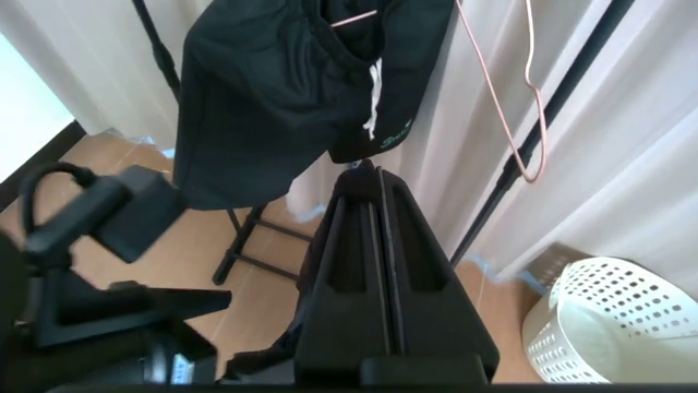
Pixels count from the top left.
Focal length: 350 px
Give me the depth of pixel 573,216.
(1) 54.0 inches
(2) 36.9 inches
(2)
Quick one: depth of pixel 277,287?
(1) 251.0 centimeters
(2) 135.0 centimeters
(2)
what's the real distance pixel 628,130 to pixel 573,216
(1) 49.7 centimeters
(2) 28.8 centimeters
(2)
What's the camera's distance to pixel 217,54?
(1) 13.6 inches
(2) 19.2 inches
(2)
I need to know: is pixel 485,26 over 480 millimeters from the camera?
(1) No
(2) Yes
(2)
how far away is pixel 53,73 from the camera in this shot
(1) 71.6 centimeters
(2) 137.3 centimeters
(2)
